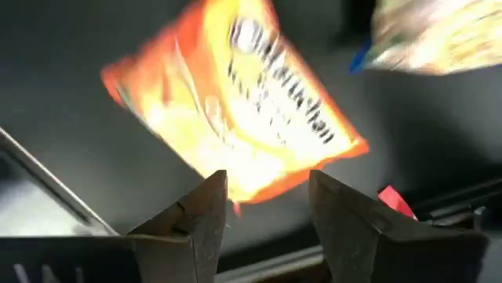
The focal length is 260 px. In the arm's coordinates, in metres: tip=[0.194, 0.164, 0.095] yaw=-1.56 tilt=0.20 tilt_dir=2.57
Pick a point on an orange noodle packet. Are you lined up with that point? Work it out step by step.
Orange noodle packet: pixel (218, 86)
Going straight down, the gripper lands at: (277, 117)
Offset right in the image ≈ -0.038 m
Offset up in the image ≈ 0.020 m
Image right, in the arm's axes = (cos(yaw), sin(yaw)) = (cos(-1.56), sin(-1.56)) = (0.011, -1.000)
Image up, in the arm's axes = (-sin(yaw), cos(yaw)) = (1.000, 0.011)
Move = offset right × image right + offset up × image up = -0.038 × (0.011, -1.000) + 0.020 × (1.000, 0.011) = (0.020, 0.038) m
New position = tip + move = (0.194, 0.164) + (0.020, 0.038) = (0.214, 0.202) m
Distance to move = √(0.020² + 0.038²) = 0.043 m
Lined up (within 0.02 m)? 0.043 ≥ 0.02, so no
